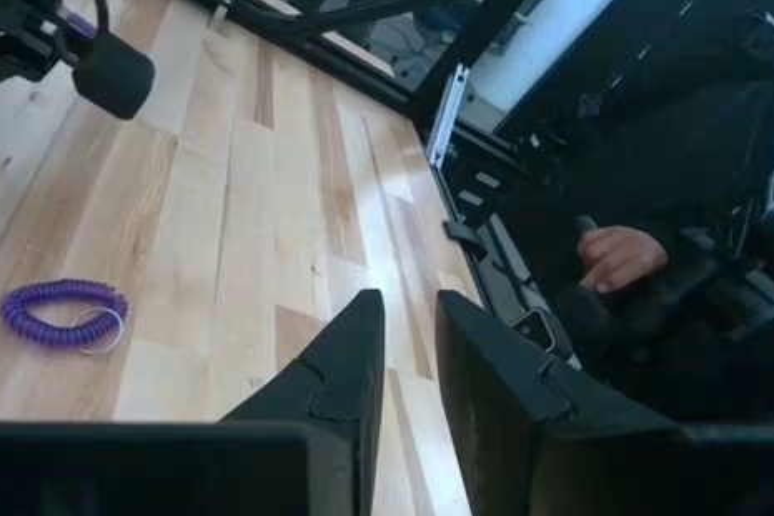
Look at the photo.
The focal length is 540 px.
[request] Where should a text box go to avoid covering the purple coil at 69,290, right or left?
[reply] Right.
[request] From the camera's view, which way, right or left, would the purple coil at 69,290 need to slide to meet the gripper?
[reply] Right.
